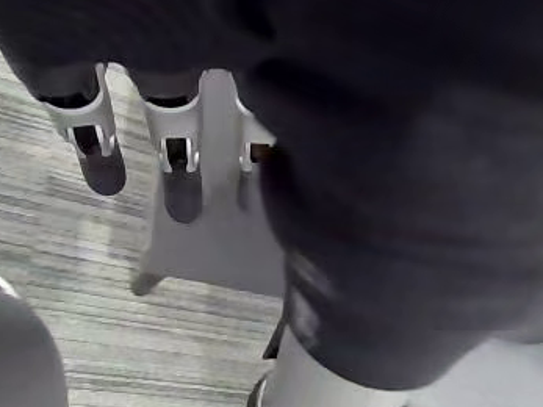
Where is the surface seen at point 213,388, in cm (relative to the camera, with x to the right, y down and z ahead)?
(-7.6, 24.5, 59.2)

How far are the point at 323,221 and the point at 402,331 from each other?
2.5 centimetres

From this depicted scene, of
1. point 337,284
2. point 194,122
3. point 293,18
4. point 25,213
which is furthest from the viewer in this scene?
point 25,213

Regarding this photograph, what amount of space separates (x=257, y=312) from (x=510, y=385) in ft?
1.104

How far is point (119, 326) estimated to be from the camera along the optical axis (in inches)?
21.64

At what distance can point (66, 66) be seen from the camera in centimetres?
9.1

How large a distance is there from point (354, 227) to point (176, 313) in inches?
21.96

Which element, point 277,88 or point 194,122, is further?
point 194,122

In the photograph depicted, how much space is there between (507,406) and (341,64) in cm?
66.3

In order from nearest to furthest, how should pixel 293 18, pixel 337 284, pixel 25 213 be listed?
pixel 293 18 → pixel 337 284 → pixel 25 213

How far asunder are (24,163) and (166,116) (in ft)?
1.581

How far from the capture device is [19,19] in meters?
0.077

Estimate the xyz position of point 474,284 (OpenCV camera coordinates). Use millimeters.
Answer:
(29, 12, 69)

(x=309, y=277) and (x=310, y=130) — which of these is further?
(x=309, y=277)

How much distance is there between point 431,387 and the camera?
0.696 m

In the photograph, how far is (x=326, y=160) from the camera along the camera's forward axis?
0.211 feet

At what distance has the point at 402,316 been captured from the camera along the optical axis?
7.8cm

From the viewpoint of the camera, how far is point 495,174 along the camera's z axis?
0.060 m

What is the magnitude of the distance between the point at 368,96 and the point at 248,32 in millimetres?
18

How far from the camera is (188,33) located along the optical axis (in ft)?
0.234

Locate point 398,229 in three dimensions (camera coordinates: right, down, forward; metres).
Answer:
(0.018, 0.004, 0.067)

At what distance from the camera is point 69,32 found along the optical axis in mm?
77

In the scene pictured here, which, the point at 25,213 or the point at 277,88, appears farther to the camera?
the point at 25,213
